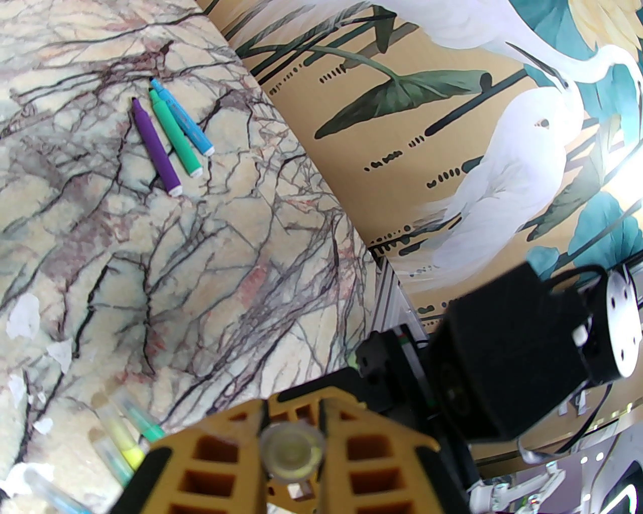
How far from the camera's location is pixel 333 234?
54.9 centimetres

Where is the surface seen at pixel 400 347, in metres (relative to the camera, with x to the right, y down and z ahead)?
(0.051, 0.047, 0.145)

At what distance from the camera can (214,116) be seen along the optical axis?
41.0cm

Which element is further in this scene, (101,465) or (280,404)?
(101,465)

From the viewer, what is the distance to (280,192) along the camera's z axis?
468mm

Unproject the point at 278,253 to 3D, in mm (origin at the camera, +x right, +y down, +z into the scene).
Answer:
(-17, 9, 414)

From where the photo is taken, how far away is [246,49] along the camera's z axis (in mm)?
571

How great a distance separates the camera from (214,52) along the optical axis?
0.47m

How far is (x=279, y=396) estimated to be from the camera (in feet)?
0.46

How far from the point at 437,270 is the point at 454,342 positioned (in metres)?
0.67

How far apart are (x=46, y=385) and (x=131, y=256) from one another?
0.431 feet

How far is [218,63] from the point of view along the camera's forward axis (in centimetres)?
46.6

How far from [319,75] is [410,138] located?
20.4 cm

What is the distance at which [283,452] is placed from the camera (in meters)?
0.06

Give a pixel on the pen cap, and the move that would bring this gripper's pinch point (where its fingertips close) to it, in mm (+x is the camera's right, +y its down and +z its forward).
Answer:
[291, 448], offset (5, -2, -29)

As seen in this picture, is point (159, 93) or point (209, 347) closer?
point (209, 347)

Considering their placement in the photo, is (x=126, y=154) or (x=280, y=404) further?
(x=126, y=154)

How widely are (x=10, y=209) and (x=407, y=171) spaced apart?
61.2 centimetres
